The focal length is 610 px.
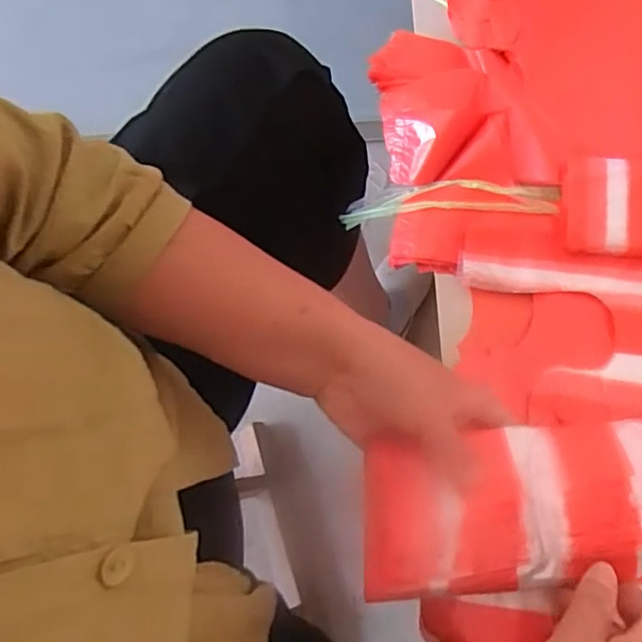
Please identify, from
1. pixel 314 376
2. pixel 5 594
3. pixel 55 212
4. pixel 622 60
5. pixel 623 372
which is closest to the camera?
pixel 5 594

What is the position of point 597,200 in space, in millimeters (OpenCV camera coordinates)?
(231, -99, 469)

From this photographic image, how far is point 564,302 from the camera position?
479mm

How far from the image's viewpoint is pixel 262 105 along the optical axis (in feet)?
1.927

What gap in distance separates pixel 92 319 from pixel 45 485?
86 mm

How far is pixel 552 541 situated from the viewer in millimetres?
388

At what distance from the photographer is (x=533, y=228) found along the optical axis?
0.497m

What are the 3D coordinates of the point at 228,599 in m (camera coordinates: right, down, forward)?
(-0.044, 0.145, 0.388)

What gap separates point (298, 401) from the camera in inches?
35.94

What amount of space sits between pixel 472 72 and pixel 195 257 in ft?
1.047

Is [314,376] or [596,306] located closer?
[314,376]

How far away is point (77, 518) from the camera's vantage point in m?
0.315

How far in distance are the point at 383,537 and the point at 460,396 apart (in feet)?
0.309

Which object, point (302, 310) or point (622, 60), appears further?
point (622, 60)

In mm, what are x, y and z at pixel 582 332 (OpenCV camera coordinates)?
(210, 10, 467)

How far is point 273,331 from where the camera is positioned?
398 mm

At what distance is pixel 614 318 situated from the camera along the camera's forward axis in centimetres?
46.6

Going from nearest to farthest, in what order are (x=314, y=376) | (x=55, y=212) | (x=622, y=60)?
(x=55, y=212) < (x=314, y=376) < (x=622, y=60)

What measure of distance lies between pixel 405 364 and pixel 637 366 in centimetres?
19.8

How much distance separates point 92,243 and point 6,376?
101 millimetres

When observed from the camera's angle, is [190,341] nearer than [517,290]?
Yes

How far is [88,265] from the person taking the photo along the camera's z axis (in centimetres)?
38.3

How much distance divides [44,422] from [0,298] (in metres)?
0.061
